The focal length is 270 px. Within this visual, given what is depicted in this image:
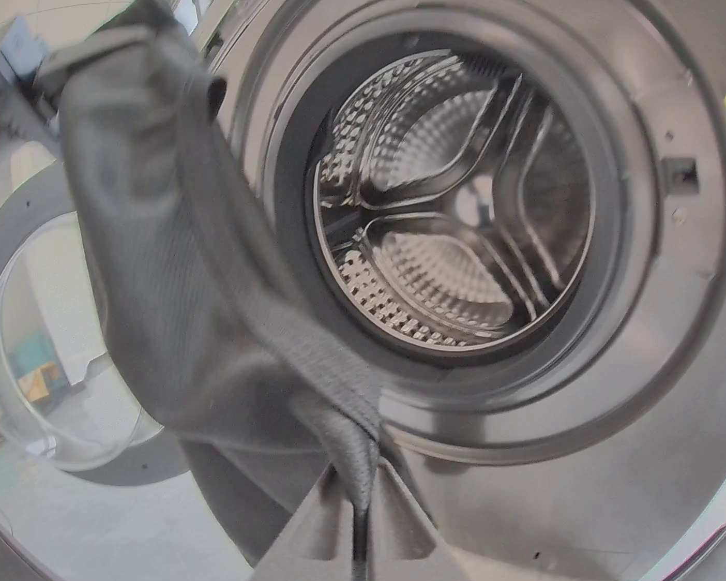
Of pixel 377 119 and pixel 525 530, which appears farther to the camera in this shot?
pixel 377 119

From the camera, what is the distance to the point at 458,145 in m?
0.420

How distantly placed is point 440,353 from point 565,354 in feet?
0.500

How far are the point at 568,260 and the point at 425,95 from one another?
37.7 cm

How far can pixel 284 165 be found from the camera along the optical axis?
0.902 ft

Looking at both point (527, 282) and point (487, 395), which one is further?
point (527, 282)

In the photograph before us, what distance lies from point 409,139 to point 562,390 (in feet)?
1.585

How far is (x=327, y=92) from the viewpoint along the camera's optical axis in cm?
22.0

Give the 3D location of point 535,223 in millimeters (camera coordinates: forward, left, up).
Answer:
(390, -280, 113)

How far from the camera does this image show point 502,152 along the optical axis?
14.84 inches

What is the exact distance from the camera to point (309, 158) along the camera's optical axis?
0.298 meters

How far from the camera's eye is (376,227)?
57.4cm

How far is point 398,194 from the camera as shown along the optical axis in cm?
51.2

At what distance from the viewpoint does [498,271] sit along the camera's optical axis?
450mm

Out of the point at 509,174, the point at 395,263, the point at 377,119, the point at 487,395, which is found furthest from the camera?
the point at 395,263

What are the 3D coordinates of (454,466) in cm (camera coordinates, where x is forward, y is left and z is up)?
(24.6, -10.0, -18.7)

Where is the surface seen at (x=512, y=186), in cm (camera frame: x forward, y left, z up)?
(38.8, -23.8, 16.9)

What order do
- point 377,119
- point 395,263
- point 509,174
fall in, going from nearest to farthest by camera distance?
point 509,174
point 377,119
point 395,263

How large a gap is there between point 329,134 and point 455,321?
0.415 metres

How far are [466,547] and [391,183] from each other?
64.5 centimetres

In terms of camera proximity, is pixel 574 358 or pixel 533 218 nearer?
pixel 574 358

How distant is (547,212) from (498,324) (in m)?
0.225

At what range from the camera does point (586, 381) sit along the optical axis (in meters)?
0.151
